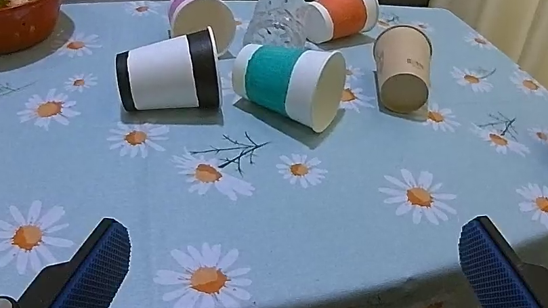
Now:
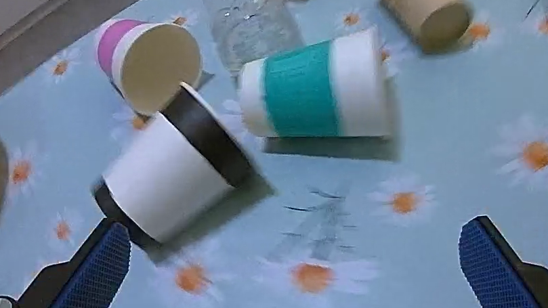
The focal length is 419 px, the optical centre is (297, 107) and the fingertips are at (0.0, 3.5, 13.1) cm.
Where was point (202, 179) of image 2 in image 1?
[184, 83]
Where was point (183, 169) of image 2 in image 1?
[177, 69]
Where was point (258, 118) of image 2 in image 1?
[240, 74]
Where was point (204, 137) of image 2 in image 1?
[201, 61]
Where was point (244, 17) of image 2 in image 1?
[272, 23]
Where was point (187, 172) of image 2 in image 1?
[178, 73]
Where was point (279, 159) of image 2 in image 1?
[240, 112]
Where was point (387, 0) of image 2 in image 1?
[376, 66]
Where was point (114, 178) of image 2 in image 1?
[134, 52]
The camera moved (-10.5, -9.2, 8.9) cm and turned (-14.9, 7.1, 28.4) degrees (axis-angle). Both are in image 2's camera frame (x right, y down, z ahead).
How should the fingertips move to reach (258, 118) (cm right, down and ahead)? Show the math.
In image 1: (240, 74)
Lens distortion: small
Corrected for the turn = (240, 74) rotated by (14.9, -7.1, -28.4) degrees = (146, 9)
Parallax in x = 146 - 258 = -112 px
Pixels from centre = 146 - 297 = -151 px
Depth = (focal length · move right - pixels from centre · move ahead) / parallax = (419 · (-10.5) - (-151) · 8.9) / (-112) = (-4399.5 - (-1343.9)) / (-112) = -3055.6 / (-112) = 27.3 cm
Right of the camera = (x - centre x) · depth / focal length = (258 - 297) · 27.3 / 419 = -2.5 cm
Down from the camera = (y - centre y) · depth / focal length = (118 - 107) · 27.3 / 419 = 0.7 cm
Offset = (right, down, depth) - fingertips = (-2.5, 0.7, 27.3) - (0.0, 3.5, 13.1) = (-2.5, -2.8, 14.2) cm
If I closed now, would that point be between the fingertips? no
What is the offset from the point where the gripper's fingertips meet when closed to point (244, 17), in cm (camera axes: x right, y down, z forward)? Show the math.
In image 1: (272, 23)
Lens distortion: small
Corrected for the turn = (272, 23) rotated by (14.9, -7.1, -28.4) degrees = (147, -59)
Parallax in x = 147 - 244 = -97 px
Pixels from centre = 147 - 297 = -150 px
Depth = (focal length · move right - pixels from centre · move ahead) / parallax = (419 · (-10.5) - (-150) · 8.9) / (-97) = (-4399.5 - (-1335)) / (-97) = -3064.5 / (-97) = 31.6 cm
Right of the camera = (x - centre x) · depth / focal length = (244 - 297) · 31.6 / 419 = -4.0 cm
Down from the camera = (y - centre y) · depth / focal length = (17 - 107) · 31.6 / 419 = -6.8 cm
Offset = (right, down, depth) - fingertips = (-4.0, -6.8, 31.6) - (0.0, 3.5, 13.1) = (-4.0, -10.3, 18.5) cm
If I closed now, would that point be between the fingertips? no
